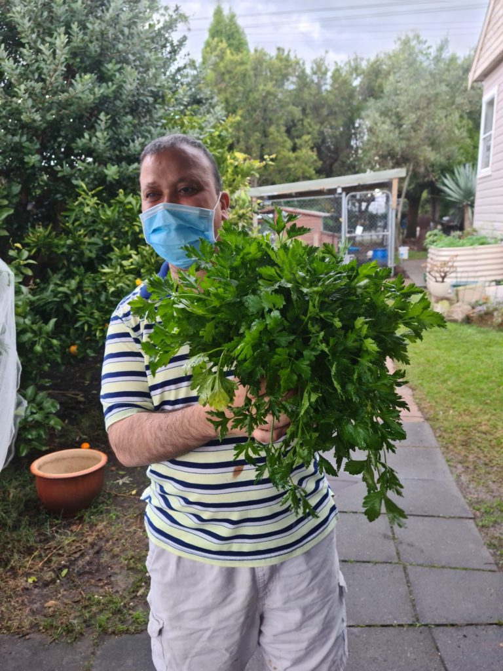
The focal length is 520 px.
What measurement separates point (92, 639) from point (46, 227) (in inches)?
138

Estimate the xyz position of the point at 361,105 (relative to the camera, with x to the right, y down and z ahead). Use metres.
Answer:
(6.68, -14.01, 31.67)

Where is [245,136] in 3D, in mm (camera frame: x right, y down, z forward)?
(-349, -11142, 29172)

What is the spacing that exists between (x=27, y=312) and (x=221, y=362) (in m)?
3.22

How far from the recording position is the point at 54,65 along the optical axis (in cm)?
397

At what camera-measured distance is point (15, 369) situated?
3.27 meters

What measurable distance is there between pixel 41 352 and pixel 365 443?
10.8ft

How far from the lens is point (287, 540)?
1.50 meters

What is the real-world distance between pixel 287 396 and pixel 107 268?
337cm

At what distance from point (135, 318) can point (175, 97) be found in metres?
4.67

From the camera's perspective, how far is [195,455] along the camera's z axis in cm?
147

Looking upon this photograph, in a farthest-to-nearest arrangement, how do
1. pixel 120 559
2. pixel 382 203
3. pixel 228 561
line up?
pixel 382 203 > pixel 120 559 > pixel 228 561

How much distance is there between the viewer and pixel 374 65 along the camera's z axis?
32031 millimetres

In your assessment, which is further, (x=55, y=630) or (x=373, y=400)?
(x=55, y=630)

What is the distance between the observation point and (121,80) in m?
4.39

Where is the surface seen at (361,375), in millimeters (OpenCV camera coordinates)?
(231, 83, 1088)

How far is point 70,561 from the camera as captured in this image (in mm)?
3230

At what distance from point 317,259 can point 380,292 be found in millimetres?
164

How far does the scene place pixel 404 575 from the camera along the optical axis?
120 inches

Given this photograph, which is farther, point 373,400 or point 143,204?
point 143,204

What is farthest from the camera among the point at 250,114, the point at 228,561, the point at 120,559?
the point at 250,114

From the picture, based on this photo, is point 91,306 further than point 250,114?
No

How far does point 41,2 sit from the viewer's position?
4043mm
